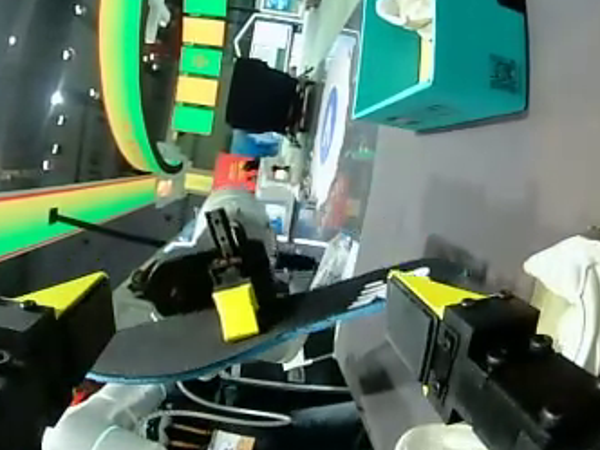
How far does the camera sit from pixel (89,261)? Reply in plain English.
From the viewpoint of this photo, pixel (89,261) is 748 cm away.
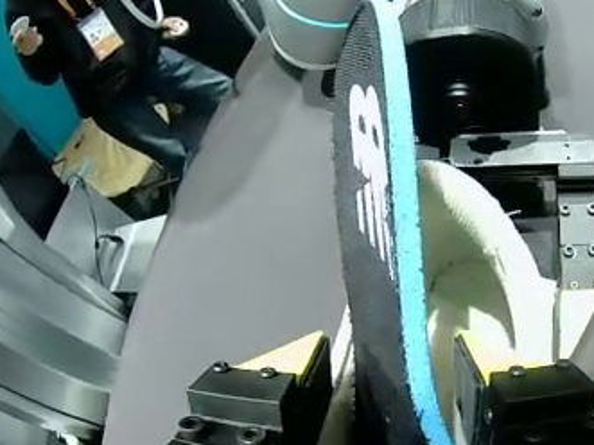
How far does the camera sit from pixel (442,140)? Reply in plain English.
From the viewpoint of this photo, pixel (442,140) is 18 cm away.
